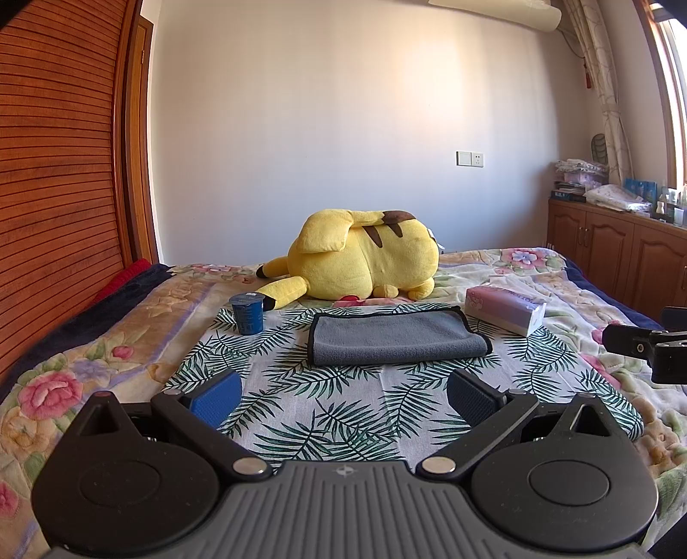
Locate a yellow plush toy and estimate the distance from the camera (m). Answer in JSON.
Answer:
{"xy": [365, 262], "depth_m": 0.740}

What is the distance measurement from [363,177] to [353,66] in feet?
2.104

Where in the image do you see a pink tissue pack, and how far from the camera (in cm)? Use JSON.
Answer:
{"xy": [507, 310], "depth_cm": 52.8}

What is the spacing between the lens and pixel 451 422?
13.02 inches

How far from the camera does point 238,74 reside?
4.471 ft

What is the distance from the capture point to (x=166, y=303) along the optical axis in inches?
25.93

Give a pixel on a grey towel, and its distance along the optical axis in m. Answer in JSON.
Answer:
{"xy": [397, 340], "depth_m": 0.503}

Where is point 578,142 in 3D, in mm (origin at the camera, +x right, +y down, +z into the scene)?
(1492, -995, 1472)

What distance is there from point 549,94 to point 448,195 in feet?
3.373

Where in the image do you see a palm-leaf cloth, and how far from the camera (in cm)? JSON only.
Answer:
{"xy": [326, 413], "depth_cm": 35.8}

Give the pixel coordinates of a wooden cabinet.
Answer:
(623,254)

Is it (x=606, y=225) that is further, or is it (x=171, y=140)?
(x=171, y=140)

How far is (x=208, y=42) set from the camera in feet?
4.160

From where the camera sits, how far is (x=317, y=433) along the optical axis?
1.068 ft

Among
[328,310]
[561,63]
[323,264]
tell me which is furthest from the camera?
[561,63]

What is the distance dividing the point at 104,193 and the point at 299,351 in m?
0.694

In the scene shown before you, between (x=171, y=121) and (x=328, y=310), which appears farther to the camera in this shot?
(x=171, y=121)

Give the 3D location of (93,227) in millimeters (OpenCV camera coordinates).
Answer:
(-643, -179, 610)

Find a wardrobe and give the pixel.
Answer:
(56, 172)

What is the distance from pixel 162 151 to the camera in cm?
148.7

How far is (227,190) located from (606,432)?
1808 mm

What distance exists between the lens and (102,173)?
2.033 feet

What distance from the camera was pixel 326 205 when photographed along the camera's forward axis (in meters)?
1.646
